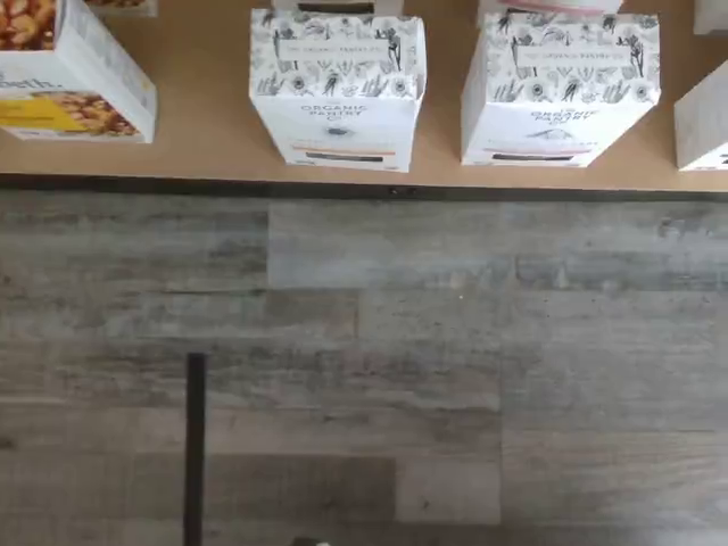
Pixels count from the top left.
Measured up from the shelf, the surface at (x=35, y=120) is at 6.8cm.
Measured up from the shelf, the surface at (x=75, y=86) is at 14.2cm.
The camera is 64.9cm above the shelf.
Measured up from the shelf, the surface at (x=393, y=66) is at 18.8cm.
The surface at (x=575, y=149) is 7.1cm above the shelf.
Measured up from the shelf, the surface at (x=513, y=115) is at 15.7cm.
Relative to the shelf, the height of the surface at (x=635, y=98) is 18.0cm.
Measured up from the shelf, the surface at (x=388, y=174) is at 0.0cm.
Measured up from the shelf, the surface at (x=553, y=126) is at 13.2cm.
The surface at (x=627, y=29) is 18.4cm above the shelf.
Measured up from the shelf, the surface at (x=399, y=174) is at 0.0cm.
